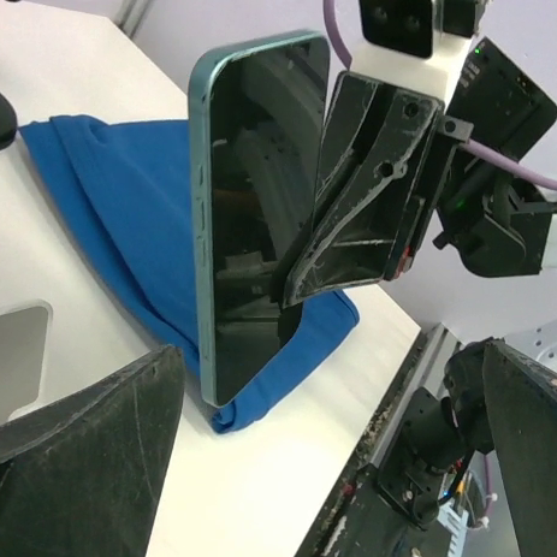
If you want to line up with the phone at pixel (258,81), is it a left or a right move?
left

How much reach is still needed along the approach axis to get level with the phone, in meters? Just the number.
0.070

